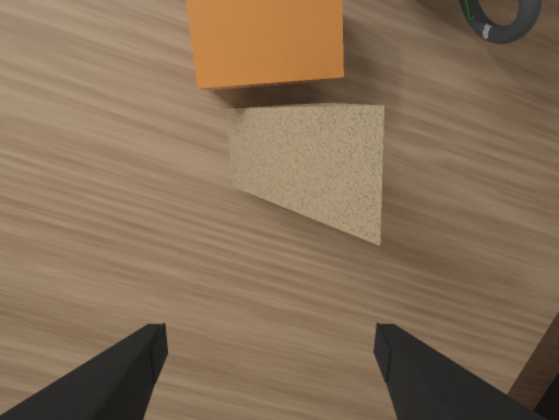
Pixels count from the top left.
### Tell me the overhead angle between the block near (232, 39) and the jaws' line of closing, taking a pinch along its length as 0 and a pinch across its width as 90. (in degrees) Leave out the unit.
5

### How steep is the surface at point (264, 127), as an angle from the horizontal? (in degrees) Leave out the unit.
60

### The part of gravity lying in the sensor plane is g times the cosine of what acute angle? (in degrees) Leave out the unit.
73

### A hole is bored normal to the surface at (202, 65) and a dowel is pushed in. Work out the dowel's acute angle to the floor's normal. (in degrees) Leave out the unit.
0

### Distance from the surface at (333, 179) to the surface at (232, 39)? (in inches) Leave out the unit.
4.1

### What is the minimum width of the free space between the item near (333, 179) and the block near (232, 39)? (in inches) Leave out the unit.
0.5

